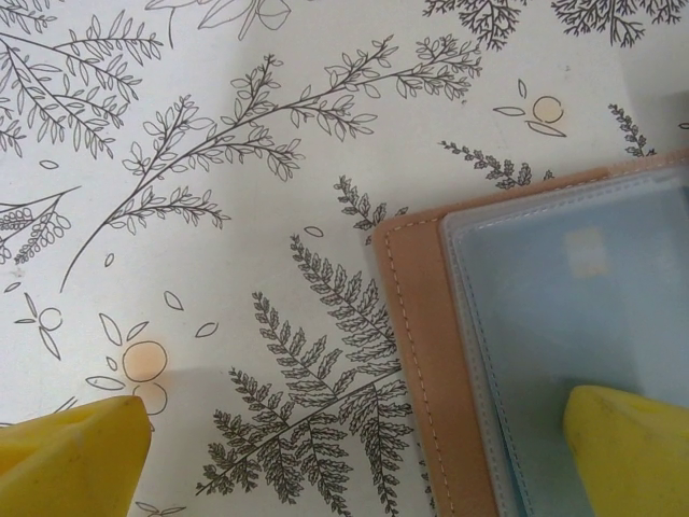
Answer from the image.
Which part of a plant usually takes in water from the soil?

The roots

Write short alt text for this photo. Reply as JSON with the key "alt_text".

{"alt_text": "Two yellow gripper fingers over a plant-patterned surface, with a tan holder and clear sleeve at the right"}

I'm checking: the desk at (268, 108) further than 8 inches from the camera? (yes/no)

No

From the camera, how far is the card holder at (413, 357) in inches? Just the number.

4.1

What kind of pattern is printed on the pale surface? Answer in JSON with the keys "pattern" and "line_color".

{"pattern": "leafy branches and ferns", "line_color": "dark"}

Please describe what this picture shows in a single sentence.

A gripper with yellow fingers is above a pale surface printed with plant drawings, where a tan stitched holder with a clear plastic sleeve over something bluish lies at the right.

Now determine: the point at (55, 171) or the bluish card at (587, 323), which is farther from the camera?

point at (55, 171)

Check: the sleeve at (517, 280) nearer than 7 inches to camera? (yes/no)

Yes

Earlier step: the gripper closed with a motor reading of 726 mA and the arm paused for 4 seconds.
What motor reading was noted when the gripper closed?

The motor reading was 726 mA.

